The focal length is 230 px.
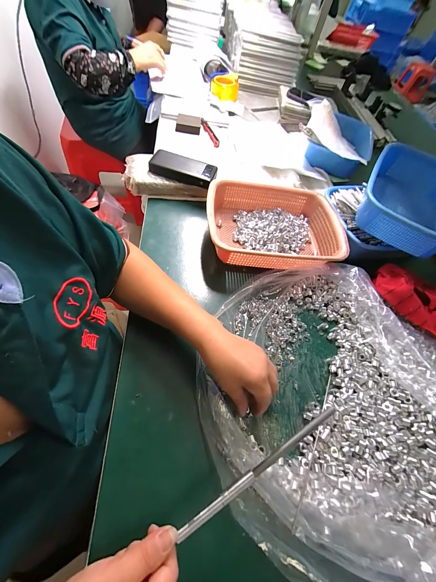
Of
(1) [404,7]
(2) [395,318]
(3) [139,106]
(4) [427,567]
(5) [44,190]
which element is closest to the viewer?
(5) [44,190]

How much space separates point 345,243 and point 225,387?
381 mm

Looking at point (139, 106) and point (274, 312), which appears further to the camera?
point (139, 106)

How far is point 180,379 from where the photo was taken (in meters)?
0.373

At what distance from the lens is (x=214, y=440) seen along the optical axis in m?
0.319

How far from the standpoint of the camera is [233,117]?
0.797m

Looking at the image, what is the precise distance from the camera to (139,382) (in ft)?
1.142

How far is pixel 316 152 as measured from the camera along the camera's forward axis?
68.6 cm

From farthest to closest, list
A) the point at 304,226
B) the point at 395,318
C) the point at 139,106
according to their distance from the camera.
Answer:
the point at 139,106
the point at 304,226
the point at 395,318

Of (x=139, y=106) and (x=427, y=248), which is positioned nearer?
(x=427, y=248)

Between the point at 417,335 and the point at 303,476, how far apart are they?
0.327 metres

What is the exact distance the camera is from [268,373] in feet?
0.981

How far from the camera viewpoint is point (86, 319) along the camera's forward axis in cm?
21.6

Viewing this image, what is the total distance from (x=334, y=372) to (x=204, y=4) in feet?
5.021

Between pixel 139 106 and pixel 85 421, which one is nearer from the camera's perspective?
pixel 85 421

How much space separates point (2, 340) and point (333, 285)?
0.509m

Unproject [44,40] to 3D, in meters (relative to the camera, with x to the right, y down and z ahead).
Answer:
(-0.518, -0.747, 0.673)

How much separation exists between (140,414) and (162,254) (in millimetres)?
295

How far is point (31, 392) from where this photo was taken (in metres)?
0.148

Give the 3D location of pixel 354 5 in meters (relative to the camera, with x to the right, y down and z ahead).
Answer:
(1.007, -2.101, 1.660)

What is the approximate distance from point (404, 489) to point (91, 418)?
40.5cm

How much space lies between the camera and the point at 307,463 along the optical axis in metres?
0.318

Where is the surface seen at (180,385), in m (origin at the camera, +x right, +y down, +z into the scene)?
(-0.060, 0.152, 0.365)
